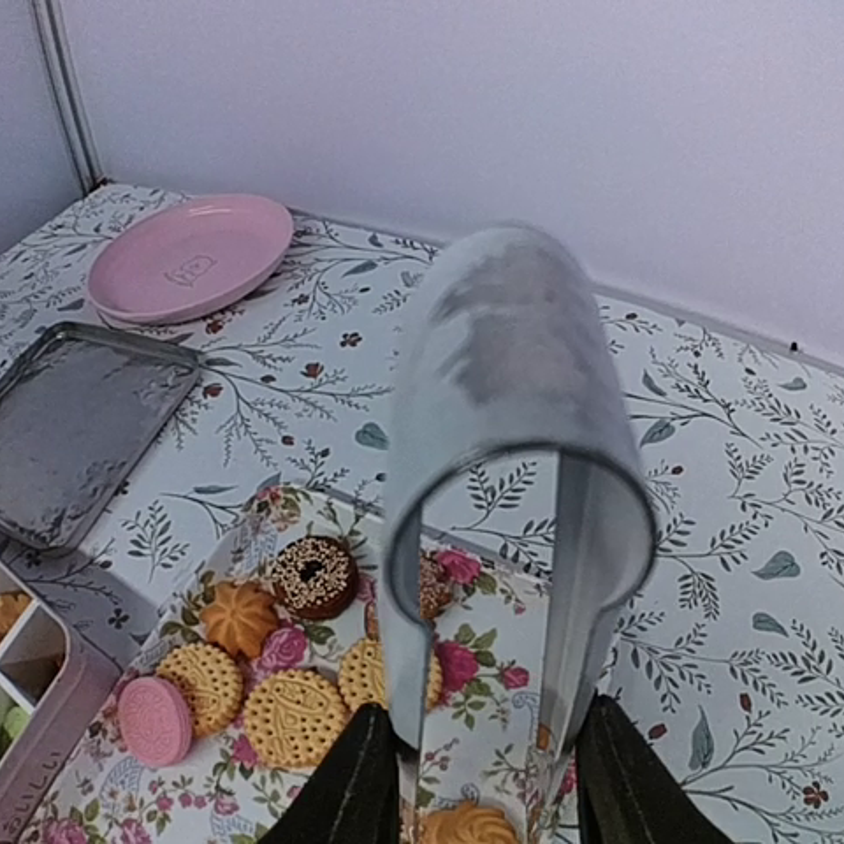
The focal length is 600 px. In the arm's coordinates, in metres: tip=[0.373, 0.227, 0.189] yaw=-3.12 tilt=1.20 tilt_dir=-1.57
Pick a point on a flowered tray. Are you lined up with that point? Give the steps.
Flowered tray: at (220, 795)
Going straight down, the gripper lands at: (476, 816)
Gap right in the image ≈ -0.116 m
Gap up in the image ≈ 0.002 m
Image right, in the arm's axes = (cos(yaw), sin(yaw)) = (cos(-3.12), sin(-3.12)) = (-1.000, -0.022)
Image up, in the arm's axes = (-sin(yaw), cos(yaw)) = (0.022, -1.000)
Move = gap right × image right + gap up × image up = -0.116 × (-1.000, -0.022) + 0.002 × (0.022, -1.000) = (0.116, 0.001) m
New position = tip + move = (0.373, 0.227) + (0.116, 0.001) = (0.489, 0.228) m
Distance to move = √(0.116² + 0.001²) = 0.116 m
Lined up (within 0.02 m)? 0.116 ≥ 0.02, so no
